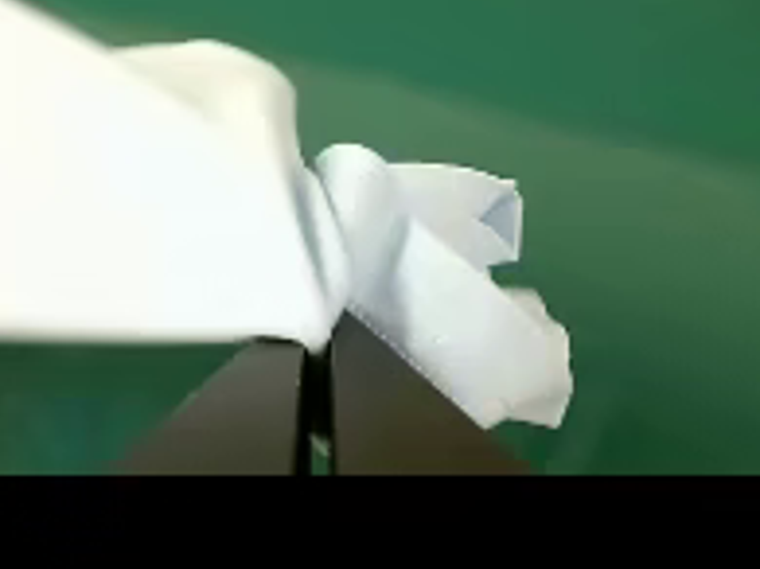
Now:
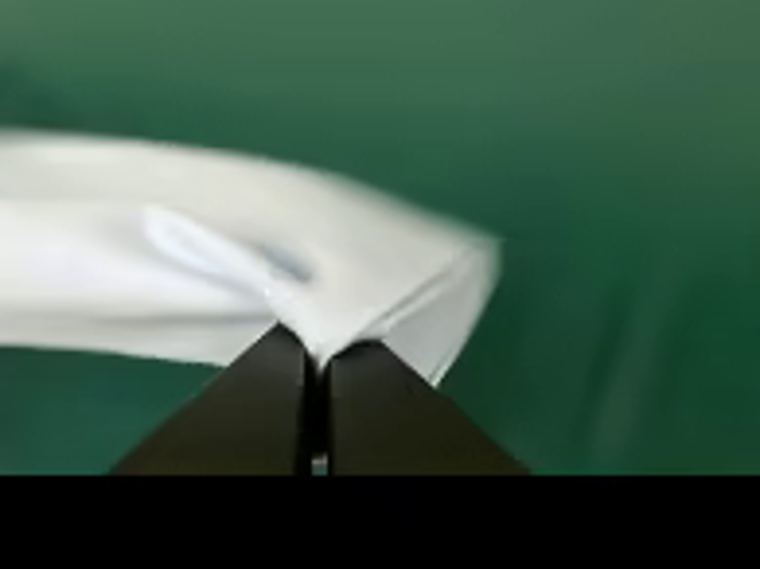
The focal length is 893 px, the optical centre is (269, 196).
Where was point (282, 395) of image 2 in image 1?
on the gripper
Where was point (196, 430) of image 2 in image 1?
on the gripper
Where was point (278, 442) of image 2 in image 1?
on the gripper
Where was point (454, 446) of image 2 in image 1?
on the gripper
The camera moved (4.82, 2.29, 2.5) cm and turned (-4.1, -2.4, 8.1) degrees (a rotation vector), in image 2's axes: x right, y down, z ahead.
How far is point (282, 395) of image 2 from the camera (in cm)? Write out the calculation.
Same point in image 1: it moves with the camera, so can't triangulate
Depth by eye ≈ 12.6 cm
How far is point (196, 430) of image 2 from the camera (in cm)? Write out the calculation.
Same point in image 1: it moves with the camera, so can't triangulate
Depth by eye ≈ 11.5 cm
